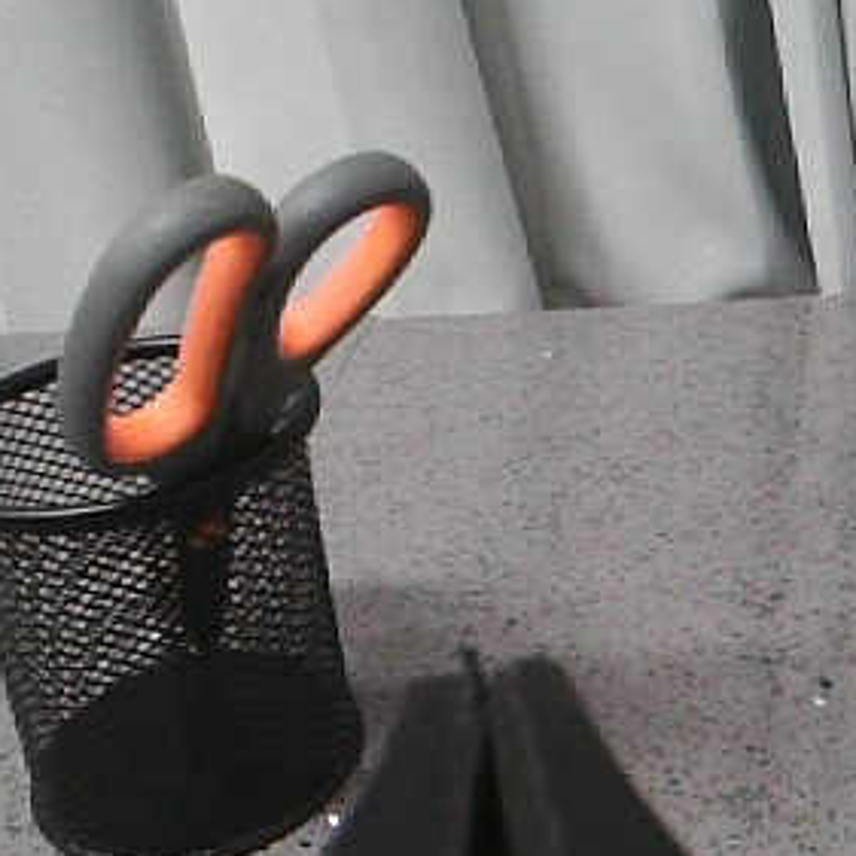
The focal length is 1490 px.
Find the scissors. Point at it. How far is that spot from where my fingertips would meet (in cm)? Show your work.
Where the fingertips would meet: at (498, 781), depth ≈ 11.7 cm
Scissors: at (251, 345), depth ≈ 28.1 cm
Forward = object depth - fingertip depth = 28.1 - 11.7 = 16.4 cm
Right of the fingertips ≈ -4.6 cm
Down from the fingertips ≈ -3.8 cm
Straight-line distance = √(forward² + right² + down²) = √(16.4² + (-4.6)² + (-3.8)²) = 17.5 cm
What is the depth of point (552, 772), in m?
0.093
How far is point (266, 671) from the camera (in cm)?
33.0
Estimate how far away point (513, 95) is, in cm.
61.1
